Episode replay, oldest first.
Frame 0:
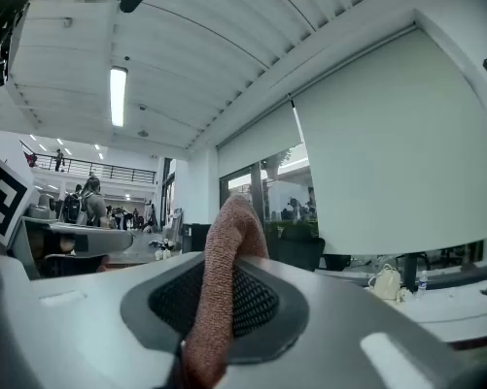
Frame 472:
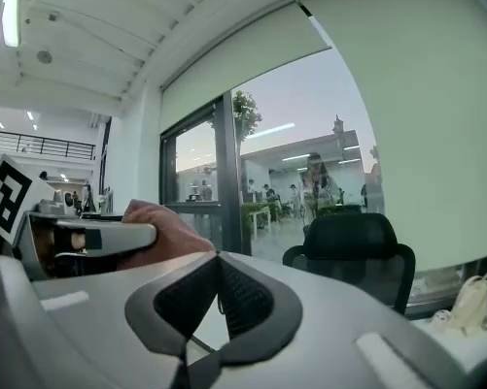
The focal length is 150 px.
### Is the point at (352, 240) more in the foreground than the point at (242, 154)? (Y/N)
Y

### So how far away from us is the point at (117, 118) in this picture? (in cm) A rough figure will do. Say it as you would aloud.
Two hundred one centimetres

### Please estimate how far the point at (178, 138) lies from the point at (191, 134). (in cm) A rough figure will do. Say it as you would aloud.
Twenty-three centimetres

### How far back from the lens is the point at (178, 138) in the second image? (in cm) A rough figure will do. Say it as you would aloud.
One hundred thirty-nine centimetres

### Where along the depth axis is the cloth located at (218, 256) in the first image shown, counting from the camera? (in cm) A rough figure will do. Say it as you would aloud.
Nine centimetres

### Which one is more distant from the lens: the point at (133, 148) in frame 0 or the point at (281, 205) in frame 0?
The point at (133, 148) in frame 0

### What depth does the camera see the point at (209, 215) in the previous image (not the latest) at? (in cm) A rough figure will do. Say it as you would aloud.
Two hundred sixty-six centimetres

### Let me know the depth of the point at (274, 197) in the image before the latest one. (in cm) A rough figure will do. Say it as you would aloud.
One hundred ninety-eight centimetres

